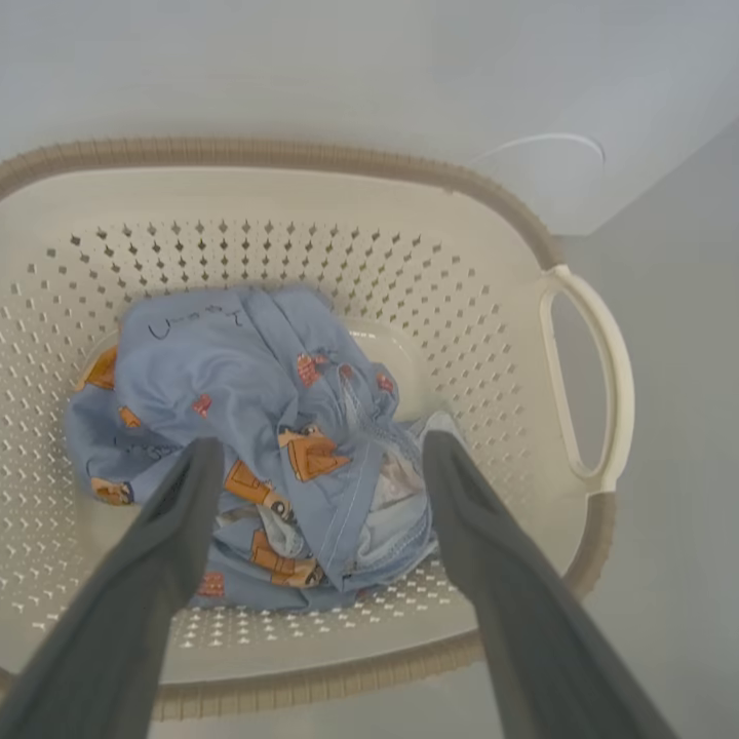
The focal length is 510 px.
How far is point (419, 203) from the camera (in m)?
0.261
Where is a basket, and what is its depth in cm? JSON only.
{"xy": [103, 224], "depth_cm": 24.0}
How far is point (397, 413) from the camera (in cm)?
32.7
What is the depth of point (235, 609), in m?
0.247
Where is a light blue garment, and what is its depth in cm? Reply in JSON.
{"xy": [243, 371], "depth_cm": 26.6}
